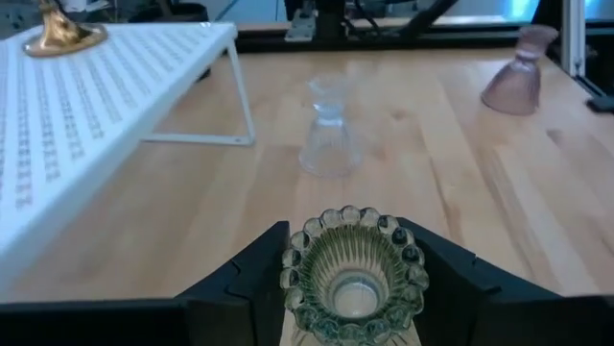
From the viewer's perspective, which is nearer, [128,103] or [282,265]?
[282,265]

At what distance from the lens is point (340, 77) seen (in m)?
0.493

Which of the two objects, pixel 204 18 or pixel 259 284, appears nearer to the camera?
pixel 259 284

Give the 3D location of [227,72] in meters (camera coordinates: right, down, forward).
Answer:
(-0.140, -0.178, 0.532)

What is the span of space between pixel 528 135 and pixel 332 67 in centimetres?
30.3

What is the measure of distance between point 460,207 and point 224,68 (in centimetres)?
44.2

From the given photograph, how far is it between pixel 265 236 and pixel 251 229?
7.88 inches

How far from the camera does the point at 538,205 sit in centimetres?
28.3

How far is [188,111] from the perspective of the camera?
445 millimetres

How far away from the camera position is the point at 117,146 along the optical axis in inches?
6.34

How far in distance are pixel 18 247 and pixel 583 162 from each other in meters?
0.447

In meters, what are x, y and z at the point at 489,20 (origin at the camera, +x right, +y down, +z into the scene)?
(0.352, -0.304, 0.601)

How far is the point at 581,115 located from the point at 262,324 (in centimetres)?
47.9

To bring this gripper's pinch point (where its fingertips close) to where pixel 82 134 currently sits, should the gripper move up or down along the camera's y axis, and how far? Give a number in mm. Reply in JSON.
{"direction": "up", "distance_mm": 42}

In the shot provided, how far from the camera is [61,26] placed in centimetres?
26.3

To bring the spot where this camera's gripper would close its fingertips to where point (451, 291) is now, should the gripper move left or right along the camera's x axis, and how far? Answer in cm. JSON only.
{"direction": "right", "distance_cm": 2.1}

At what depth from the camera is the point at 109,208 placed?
316 mm

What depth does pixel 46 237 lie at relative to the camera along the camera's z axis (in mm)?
126

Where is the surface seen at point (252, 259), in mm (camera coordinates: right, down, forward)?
(-14, 20, 74)

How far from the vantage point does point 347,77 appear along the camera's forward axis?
491mm

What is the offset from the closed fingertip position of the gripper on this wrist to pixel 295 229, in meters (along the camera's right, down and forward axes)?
(-0.023, 0.029, 0.171)

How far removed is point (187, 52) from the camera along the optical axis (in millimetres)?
244

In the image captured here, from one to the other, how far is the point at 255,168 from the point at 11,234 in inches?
9.31

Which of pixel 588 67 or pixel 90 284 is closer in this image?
pixel 90 284

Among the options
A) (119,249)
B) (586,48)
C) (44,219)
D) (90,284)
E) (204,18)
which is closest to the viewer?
(44,219)

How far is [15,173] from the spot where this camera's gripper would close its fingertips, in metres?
0.153

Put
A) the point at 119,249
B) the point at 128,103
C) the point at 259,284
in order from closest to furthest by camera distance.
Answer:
the point at 259,284, the point at 128,103, the point at 119,249
